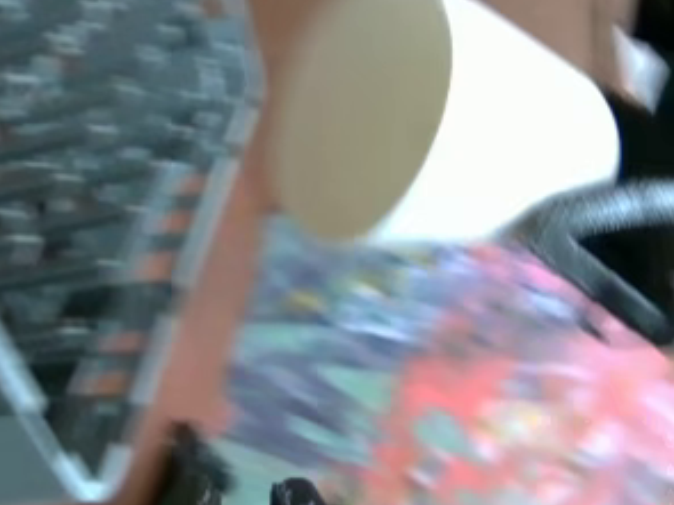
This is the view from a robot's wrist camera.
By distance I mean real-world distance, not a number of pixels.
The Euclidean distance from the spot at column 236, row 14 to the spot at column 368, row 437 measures 66.8 cm.
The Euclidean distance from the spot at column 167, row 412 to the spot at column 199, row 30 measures 34.3 cm.
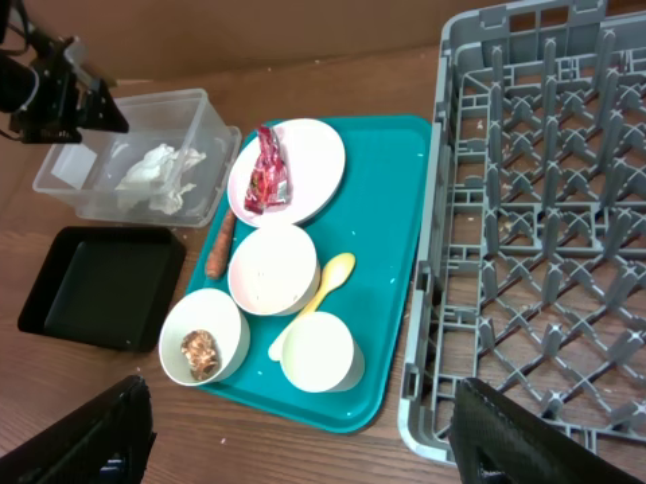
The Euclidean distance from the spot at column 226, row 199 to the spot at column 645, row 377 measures 54.1 cm.
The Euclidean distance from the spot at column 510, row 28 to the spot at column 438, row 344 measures 38.6 cm.
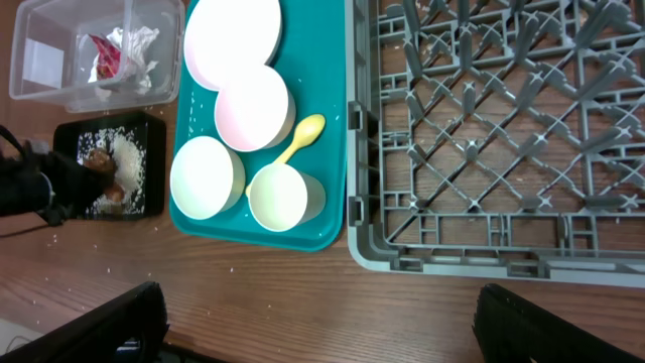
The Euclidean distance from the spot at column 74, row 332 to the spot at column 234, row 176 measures 40.0 cm.
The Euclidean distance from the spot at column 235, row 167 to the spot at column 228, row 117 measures 7.7 cm.
